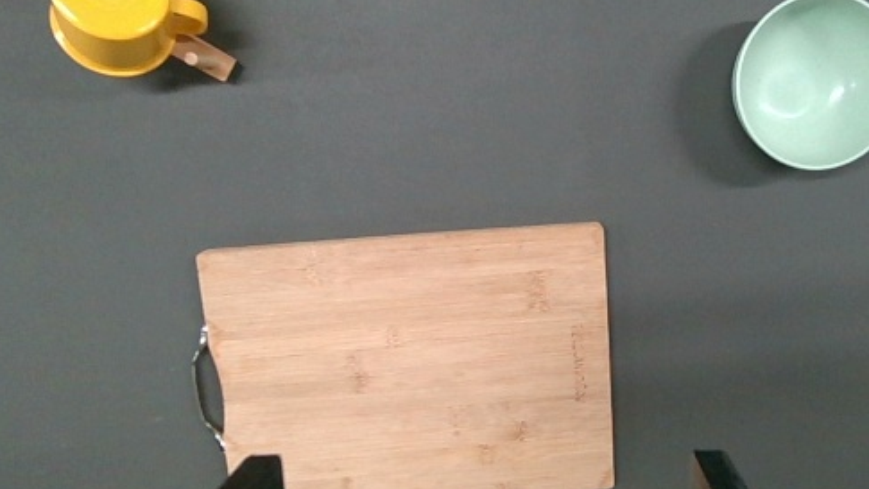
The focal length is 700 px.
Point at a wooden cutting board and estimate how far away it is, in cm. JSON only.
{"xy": [427, 369], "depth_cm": 58.5}
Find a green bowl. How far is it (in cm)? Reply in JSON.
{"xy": [821, 70], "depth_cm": 57.0}
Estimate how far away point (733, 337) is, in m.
0.614
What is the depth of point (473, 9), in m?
0.553
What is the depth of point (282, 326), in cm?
57.0
